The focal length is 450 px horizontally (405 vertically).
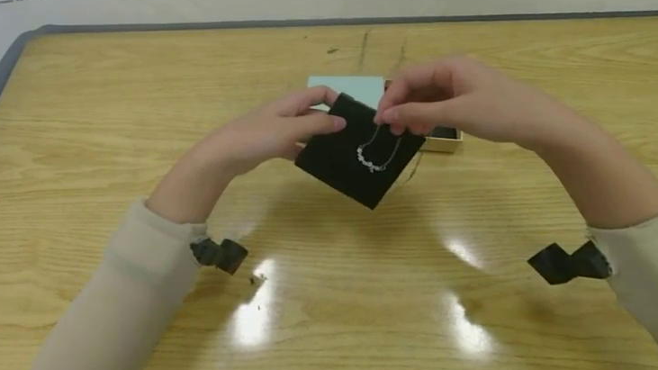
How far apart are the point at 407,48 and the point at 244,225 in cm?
33.6

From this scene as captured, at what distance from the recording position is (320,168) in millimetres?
397

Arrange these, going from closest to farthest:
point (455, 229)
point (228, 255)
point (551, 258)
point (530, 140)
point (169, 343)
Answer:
point (530, 140) < point (551, 258) < point (228, 255) < point (169, 343) < point (455, 229)

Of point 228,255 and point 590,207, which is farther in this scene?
point 228,255

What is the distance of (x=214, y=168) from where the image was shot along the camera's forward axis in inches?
13.21

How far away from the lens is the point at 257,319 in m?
0.442

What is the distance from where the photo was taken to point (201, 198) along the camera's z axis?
0.346m

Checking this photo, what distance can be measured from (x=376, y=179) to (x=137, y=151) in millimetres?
301

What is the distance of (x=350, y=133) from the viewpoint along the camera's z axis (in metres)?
0.388

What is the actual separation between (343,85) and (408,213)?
0.175 metres

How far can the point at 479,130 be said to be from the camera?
12.44 inches

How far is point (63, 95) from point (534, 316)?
23.99 inches

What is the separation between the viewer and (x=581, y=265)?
0.331 m

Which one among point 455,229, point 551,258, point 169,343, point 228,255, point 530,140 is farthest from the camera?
point 455,229

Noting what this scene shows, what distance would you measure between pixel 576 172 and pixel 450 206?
0.631 ft

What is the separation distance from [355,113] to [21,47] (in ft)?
1.734

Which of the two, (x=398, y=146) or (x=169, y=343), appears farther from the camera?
(x=169, y=343)

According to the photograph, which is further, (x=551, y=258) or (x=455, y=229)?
(x=455, y=229)

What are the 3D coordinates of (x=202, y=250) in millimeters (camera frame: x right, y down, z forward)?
(-99, 57, 354)

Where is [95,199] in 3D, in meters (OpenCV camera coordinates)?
(-0.265, 0.019, 0.496)

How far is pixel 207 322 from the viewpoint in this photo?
442 mm

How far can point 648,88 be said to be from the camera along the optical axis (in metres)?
0.565

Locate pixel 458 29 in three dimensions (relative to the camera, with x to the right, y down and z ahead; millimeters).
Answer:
(177, -237, 612)
